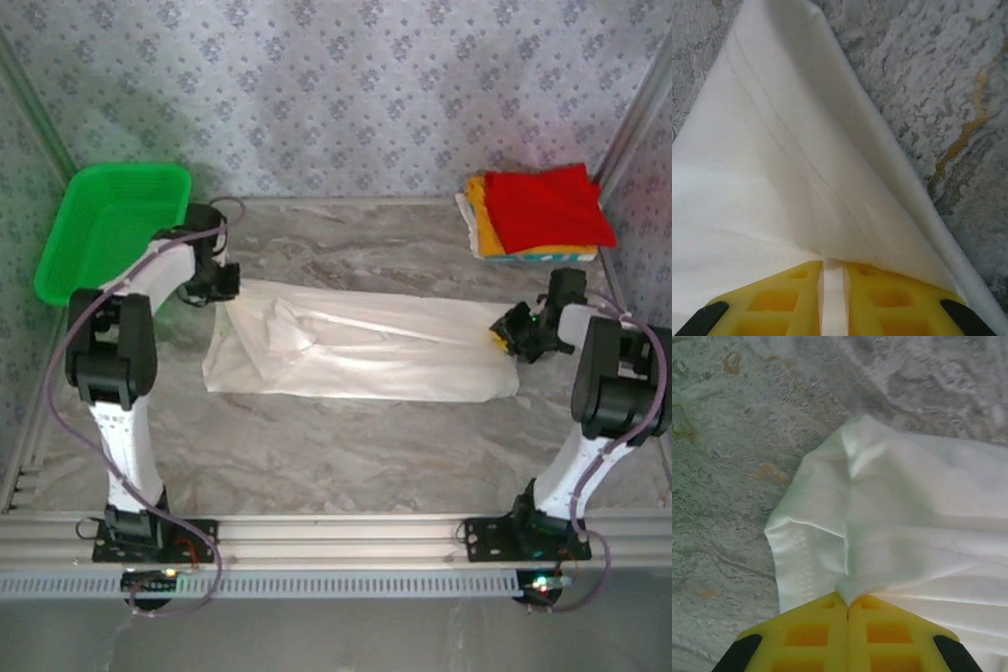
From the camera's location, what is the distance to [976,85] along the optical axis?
0.184 ft

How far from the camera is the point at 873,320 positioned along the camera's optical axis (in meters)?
0.057

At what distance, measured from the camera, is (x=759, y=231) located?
113 millimetres

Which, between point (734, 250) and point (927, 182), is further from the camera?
point (734, 250)

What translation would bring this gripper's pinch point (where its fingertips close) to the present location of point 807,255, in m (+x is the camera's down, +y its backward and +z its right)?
(-0.002, -0.009, -0.011)

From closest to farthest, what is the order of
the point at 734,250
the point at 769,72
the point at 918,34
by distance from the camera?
the point at 918,34, the point at 769,72, the point at 734,250

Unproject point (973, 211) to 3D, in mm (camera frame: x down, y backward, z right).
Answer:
(10, -65, 32)

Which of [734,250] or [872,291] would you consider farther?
[734,250]

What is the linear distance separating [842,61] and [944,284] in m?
0.064

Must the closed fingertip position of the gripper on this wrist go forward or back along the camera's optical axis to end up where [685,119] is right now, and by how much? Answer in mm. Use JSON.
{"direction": "forward", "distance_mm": 30}

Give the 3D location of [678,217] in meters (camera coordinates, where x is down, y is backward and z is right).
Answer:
(0.028, -0.149, -0.090)

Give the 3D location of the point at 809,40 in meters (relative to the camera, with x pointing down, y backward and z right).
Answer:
(-0.034, -0.072, -0.008)

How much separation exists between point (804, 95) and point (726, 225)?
8.0 centimetres

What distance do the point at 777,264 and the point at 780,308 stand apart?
4.4 centimetres

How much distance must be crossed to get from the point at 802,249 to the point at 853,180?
0.129ft

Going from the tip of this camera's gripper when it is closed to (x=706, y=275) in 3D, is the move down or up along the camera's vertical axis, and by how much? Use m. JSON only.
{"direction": "down", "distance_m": 0.028}

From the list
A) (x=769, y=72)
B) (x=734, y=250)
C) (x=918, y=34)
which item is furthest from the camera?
(x=734, y=250)

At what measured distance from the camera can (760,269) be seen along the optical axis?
0.124m

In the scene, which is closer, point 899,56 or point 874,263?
point 899,56

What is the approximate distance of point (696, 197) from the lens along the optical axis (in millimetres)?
133

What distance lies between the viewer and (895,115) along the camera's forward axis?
0.068m

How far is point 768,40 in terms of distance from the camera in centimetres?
7.7

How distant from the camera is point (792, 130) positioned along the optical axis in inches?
3.36

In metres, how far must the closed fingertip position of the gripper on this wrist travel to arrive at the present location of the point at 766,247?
0.037

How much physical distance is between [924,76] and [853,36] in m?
0.020

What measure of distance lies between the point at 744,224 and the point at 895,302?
0.073 metres

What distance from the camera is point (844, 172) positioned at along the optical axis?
0.081 m
